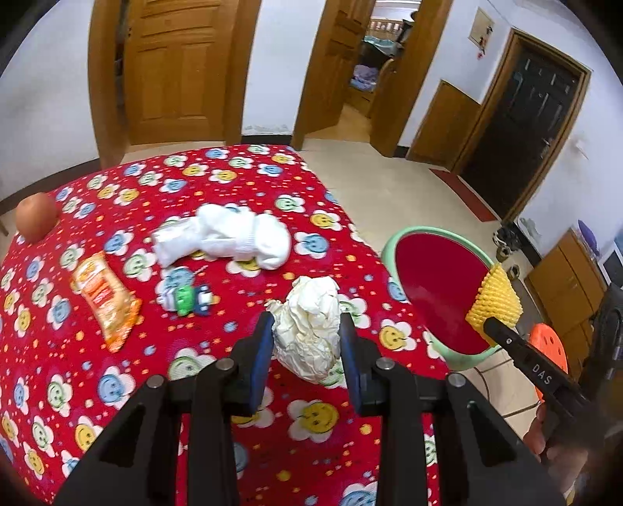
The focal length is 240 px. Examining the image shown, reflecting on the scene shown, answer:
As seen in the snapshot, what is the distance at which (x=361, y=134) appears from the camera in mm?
2179

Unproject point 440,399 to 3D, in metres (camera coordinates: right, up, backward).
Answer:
(0.044, -0.047, -0.060)

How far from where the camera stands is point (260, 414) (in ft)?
0.472

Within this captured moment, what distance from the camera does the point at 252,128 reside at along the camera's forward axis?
1.350 meters

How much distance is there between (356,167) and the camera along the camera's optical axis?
1.631m

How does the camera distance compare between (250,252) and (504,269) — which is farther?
(504,269)

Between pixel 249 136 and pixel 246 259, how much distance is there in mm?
1447

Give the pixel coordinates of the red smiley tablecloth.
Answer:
[117,389]

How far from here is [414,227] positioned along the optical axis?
14.50 inches

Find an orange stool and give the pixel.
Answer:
(549, 350)

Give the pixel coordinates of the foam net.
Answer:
[495,300]

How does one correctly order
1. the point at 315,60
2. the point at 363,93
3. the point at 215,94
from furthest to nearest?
the point at 363,93
the point at 215,94
the point at 315,60

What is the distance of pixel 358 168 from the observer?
5.351ft

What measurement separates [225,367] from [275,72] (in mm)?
1517

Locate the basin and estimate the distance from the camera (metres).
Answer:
(436, 296), 0.453 metres

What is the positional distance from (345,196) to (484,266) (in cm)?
107.9

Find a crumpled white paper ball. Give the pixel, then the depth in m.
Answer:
[308,311], 0.103 m

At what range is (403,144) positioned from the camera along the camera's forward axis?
1888 millimetres

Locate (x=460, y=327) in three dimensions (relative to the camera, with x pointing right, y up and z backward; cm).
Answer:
(29.8, -13.7, -38.9)

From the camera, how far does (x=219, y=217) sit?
0.201m

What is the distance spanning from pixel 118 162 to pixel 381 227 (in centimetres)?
177.2

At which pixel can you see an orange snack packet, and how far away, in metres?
(105, 300), 0.147 metres
